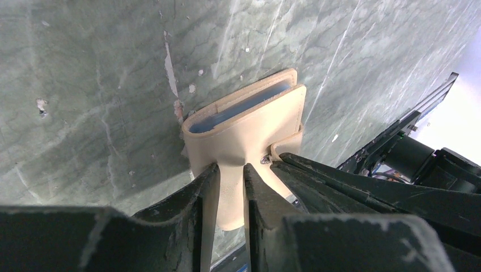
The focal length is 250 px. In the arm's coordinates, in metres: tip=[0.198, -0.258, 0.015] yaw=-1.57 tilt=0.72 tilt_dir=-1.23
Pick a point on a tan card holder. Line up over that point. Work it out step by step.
Tan card holder: pixel (259, 134)
Where the gripper would land: (229, 166)
Error right in the image: about 0.021 m
Error up in the image: about 0.016 m
Image right, in the arm's axes = (cos(yaw), sin(yaw)) = (cos(-1.57), sin(-1.57)) = (0.001, -1.000)
Image up, in the arm's axes = (-sin(yaw), cos(yaw)) = (1.000, 0.001)
Move = error right * image right + error up * image up = 0.021 * (0.001, -1.000) + 0.016 * (1.000, 0.001) = (0.016, -0.021) m
Goal = tip + move = (0.198, -0.258) + (0.016, -0.021) = (0.214, -0.279) m
Distance to move = sqrt(0.016^2 + (-0.021)^2) = 0.026 m
Lined up already (within 0.02 m)? 0.026 >= 0.02, so no
